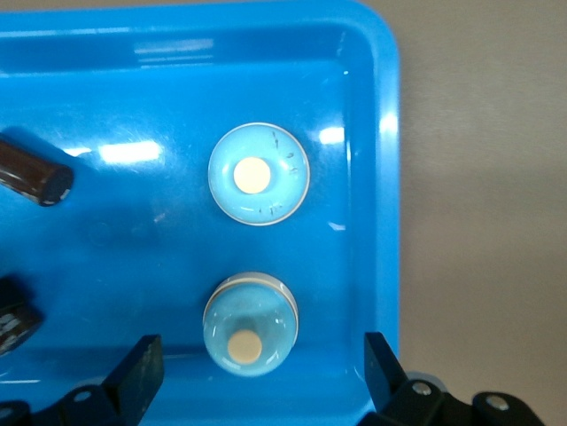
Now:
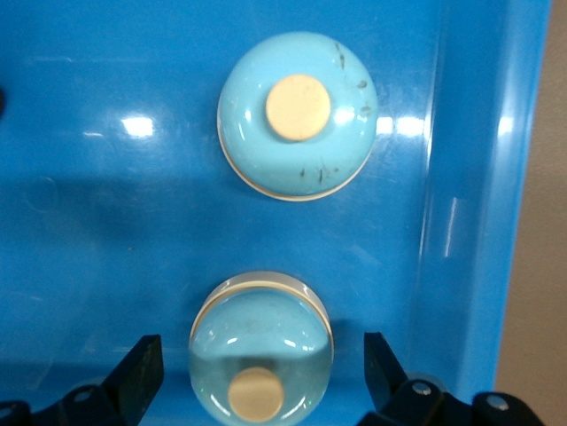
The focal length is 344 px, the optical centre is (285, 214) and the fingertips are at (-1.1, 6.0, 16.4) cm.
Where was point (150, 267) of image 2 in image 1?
[173, 276]
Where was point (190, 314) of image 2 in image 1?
[202, 306]
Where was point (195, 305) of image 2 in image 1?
[205, 300]
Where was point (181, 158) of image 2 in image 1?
[188, 202]
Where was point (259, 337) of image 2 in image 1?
[245, 311]
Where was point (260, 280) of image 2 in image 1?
[245, 278]
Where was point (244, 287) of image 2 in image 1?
[235, 283]
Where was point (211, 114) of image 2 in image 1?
[204, 173]
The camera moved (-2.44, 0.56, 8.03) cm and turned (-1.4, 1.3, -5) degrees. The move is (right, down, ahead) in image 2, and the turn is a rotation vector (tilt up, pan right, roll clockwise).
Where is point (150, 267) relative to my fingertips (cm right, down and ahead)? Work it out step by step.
Same point in image 1: (173, 276)
Lens distortion: small
With the camera's turn undone = (173, 276) rotated by (1.4, -1.3, 5) degrees = (160, 257)
Disparity in x = 160 - 150 = 10 px
Pixels from centre = 160 - 285 = -125 px
Depth = (focal length * move right - pixels from centre * move ahead) / disparity = (344 * (-2.44) - (-125) * 8.03) / 10 = (-839.36 - (-1003.75)) / 10 = 164.39 / 10 = 16.4 cm
Right of the camera = (x - centre x) * depth / focal length = (150 - 285) * 16.4 / 344 = -6.4 cm
Down from the camera = (y - centre y) * depth / focal length = (267 - 214) * 16.4 / 344 = 2.5 cm
Offset = (right, down, depth) - fingertips = (-6.4, 2.5, 16.4) - (-1.1, 6.0, 16.4) = (-5.3, -3.5, 0.0) cm
If I closed now, would that point be between the fingertips? no
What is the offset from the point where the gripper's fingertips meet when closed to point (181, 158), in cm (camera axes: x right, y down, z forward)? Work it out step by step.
Same point in image 1: (188, 202)
Lens distortion: small
With the camera's turn undone = (188, 202) rotated by (1.4, -1.3, 5) degrees = (181, 185)
Disparity in y = 185 - 158 = 27 px
Pixels from centre = 185 - 214 = -29 px
Depth = (focal length * move down - pixels from centre * move ahead) / disparity = (344 * 0.56 - (-29) * 8.03) / 27 = (192.64 - (-232.87)) / 27 = 425.51 / 27 = 15.8 cm
Right of the camera = (x - centre x) * depth / focal length = (181 - 285) * 15.8 / 344 = -4.8 cm
Down from the camera = (y - centre y) * depth / focal length = (158 - 214) * 15.8 / 344 = -2.6 cm
Offset = (right, down, depth) - fingertips = (-4.8, -2.6, 15.8) - (-1.1, 6.0, 16.4) = (-3.7, -8.6, -0.6) cm
If I closed now, would that point be between the fingertips? no
